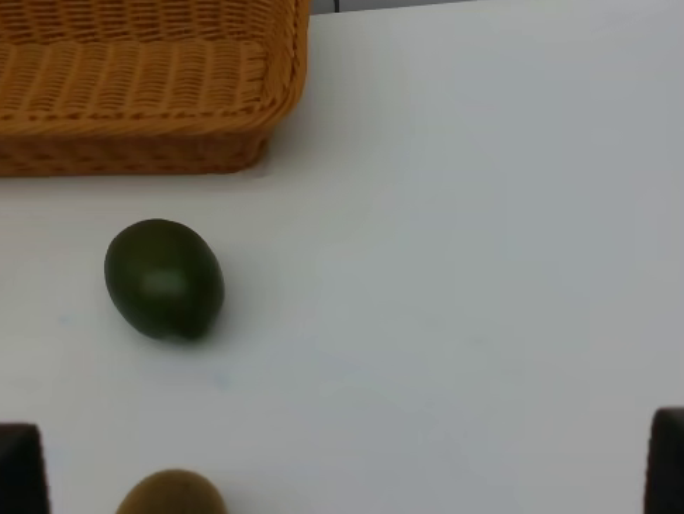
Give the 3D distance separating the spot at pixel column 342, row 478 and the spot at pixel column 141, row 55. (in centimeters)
About 39.0 cm
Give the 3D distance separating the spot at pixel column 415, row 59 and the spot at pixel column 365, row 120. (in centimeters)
About 8.2 cm
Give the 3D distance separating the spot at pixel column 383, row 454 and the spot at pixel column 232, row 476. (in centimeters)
About 7.4 cm
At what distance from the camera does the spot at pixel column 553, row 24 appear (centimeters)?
About 66.6 cm
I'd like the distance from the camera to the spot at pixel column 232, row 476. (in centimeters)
About 40.9 cm
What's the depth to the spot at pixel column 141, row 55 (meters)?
About 0.652 m
